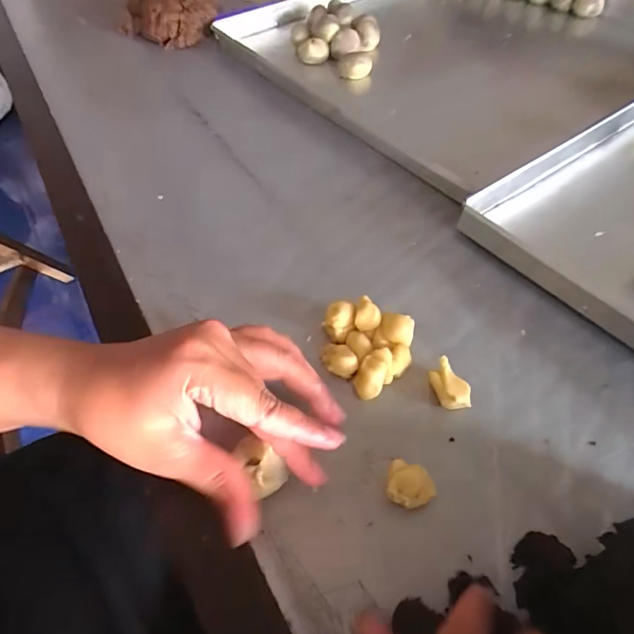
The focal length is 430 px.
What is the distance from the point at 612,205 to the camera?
1.513 feet

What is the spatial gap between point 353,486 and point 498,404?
0.112 m

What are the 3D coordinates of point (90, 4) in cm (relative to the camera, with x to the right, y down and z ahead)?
(-48.6, -67.0, 92.8)

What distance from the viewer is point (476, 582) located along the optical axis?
21.7 cm

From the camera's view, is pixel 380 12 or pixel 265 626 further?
pixel 380 12

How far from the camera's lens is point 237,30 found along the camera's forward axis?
67.8 centimetres

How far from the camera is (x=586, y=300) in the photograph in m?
0.315

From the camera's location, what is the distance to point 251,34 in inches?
27.31

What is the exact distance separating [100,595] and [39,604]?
0.040 m

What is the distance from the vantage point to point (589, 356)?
1.008 feet

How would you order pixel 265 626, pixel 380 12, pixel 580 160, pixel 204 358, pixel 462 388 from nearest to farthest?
pixel 204 358 → pixel 462 388 → pixel 265 626 → pixel 580 160 → pixel 380 12

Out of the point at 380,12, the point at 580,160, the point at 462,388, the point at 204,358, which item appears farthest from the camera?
the point at 380,12

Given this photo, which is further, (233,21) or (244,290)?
(233,21)

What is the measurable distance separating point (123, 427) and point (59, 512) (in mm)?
200

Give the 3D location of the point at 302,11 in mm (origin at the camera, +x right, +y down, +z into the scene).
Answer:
(-23, -490, 693)

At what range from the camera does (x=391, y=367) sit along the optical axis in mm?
293

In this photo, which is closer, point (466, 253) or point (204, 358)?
point (204, 358)

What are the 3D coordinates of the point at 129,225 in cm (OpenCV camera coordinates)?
(-17.8, -8.7, 41.1)

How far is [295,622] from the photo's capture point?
21.9 cm

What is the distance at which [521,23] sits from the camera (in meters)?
0.713

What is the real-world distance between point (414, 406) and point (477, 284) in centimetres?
12.5

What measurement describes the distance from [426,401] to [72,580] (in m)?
0.303

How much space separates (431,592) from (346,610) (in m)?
0.045
